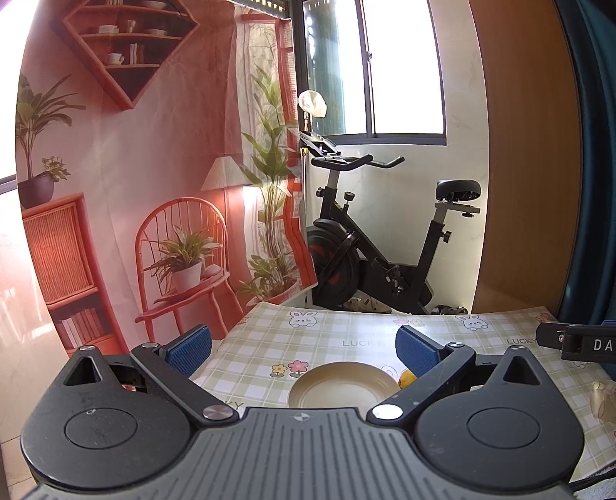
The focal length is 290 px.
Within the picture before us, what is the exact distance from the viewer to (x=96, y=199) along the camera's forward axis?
663mm

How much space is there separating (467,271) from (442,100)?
940 millimetres

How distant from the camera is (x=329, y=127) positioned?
1780mm

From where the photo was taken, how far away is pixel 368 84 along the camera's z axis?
1493 mm

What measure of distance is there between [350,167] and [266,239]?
0.514 metres

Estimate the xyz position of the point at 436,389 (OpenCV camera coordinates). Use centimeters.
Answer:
(3.7, 3.6, 6.7)

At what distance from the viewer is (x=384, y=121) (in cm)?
155.9

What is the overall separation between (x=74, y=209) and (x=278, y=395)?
0.726 meters

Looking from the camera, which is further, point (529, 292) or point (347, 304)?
point (347, 304)

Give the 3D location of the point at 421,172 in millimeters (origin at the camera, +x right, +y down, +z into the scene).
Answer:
(620, -456, 1352)

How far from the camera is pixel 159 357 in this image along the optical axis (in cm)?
8.1

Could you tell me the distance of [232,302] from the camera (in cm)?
117.8

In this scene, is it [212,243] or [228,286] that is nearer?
[212,243]

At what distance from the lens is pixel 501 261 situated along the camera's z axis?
730 mm

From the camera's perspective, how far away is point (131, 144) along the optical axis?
2.360ft

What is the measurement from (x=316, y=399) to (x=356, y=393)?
7.2 centimetres

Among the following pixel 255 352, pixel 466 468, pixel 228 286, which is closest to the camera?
pixel 466 468
